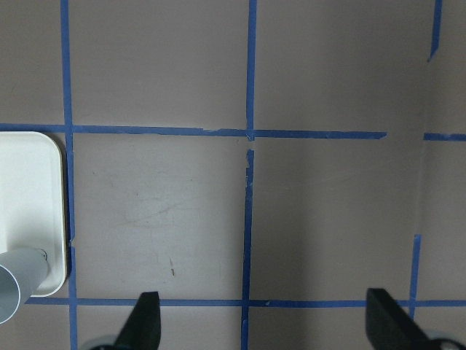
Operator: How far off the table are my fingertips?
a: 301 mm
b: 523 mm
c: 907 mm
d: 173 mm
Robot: a
